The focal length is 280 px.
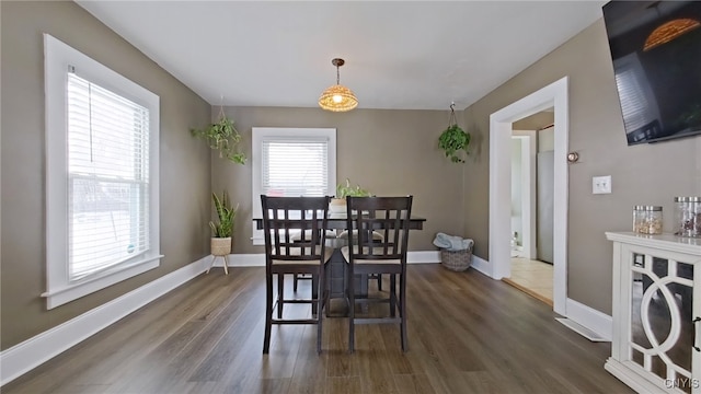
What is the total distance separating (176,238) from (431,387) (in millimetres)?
3190

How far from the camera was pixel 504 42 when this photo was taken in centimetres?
254

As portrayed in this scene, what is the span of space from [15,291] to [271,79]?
279cm

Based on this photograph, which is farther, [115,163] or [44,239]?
[115,163]

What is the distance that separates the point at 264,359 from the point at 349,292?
0.70m

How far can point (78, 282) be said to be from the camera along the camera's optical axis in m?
2.05

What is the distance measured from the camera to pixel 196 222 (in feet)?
12.8

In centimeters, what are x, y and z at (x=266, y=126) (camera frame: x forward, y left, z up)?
(443, 131, 111)

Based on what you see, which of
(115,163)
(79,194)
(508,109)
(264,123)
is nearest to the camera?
(79,194)

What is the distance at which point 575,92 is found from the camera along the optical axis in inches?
94.5

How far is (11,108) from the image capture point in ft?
5.44

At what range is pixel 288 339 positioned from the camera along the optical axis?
2.12m

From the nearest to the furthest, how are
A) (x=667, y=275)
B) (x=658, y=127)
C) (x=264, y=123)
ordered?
(x=667, y=275), (x=658, y=127), (x=264, y=123)

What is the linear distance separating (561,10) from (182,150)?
13.3 feet

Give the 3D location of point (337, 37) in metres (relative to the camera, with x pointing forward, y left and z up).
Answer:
(2.46, 0.11, 1.39)

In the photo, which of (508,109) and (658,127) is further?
(508,109)

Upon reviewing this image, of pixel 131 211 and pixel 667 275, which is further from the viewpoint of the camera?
pixel 131 211

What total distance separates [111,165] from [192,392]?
6.50ft

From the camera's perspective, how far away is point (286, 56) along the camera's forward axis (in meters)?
2.80

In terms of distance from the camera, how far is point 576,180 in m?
2.42

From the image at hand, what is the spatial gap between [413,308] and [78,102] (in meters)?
3.21

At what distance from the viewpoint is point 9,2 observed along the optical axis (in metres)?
1.64

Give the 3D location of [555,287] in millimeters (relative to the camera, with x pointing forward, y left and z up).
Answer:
(2633, -1911, -841)
